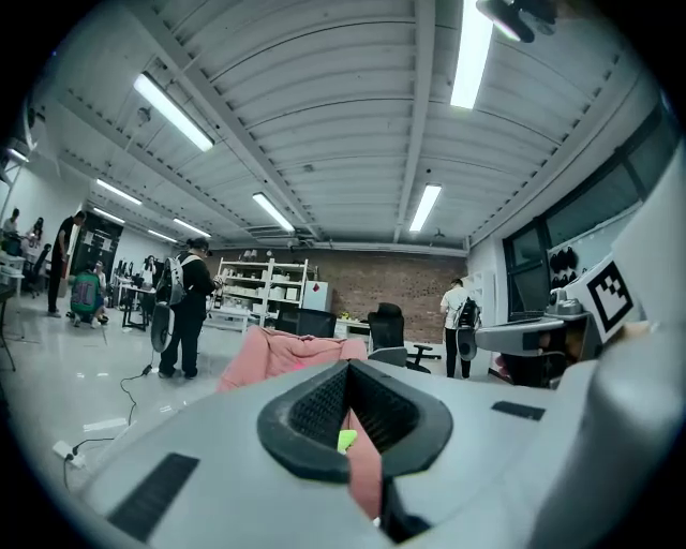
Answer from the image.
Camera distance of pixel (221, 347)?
Approx. 89.3 in
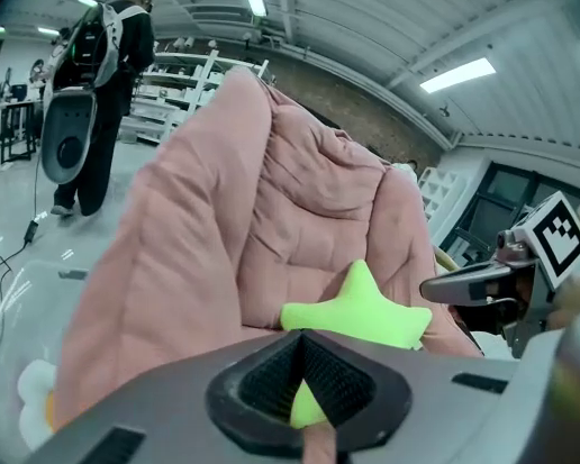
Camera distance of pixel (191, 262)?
Approx. 5.8 in
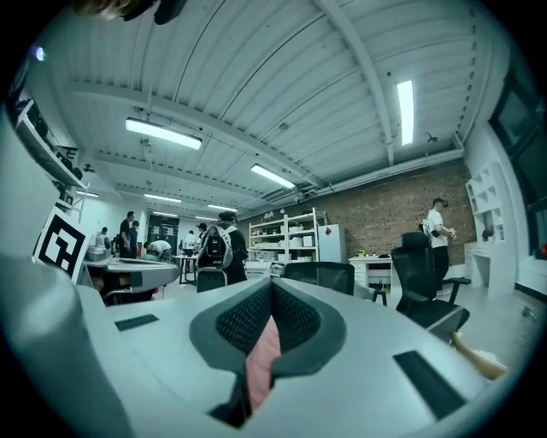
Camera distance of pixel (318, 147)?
Approx. 87.2 in
